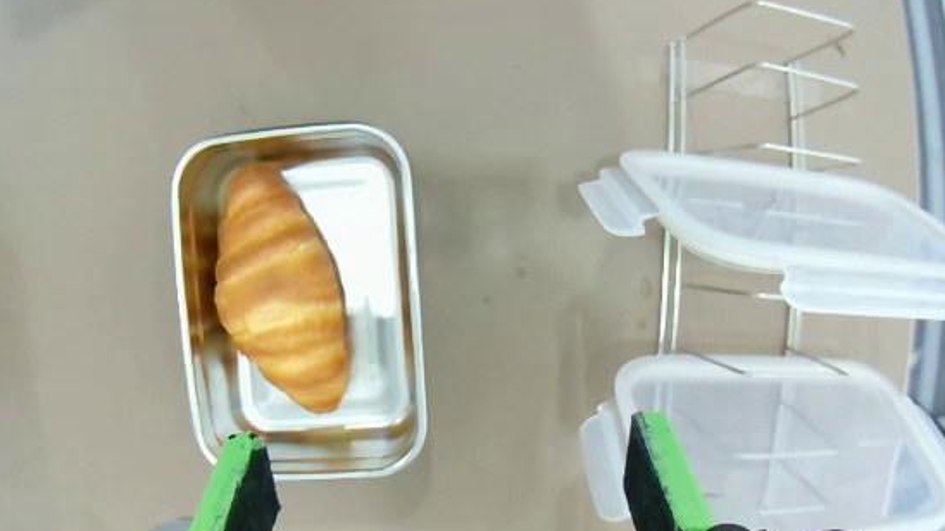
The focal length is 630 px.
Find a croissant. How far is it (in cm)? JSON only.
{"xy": [278, 288], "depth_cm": 32.4}
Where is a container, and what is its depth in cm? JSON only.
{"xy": [347, 169], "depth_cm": 36.3}
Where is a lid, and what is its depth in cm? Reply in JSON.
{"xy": [845, 256], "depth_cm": 20.1}
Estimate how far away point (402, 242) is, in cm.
36.2
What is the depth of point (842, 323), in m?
0.370
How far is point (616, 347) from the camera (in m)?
0.374
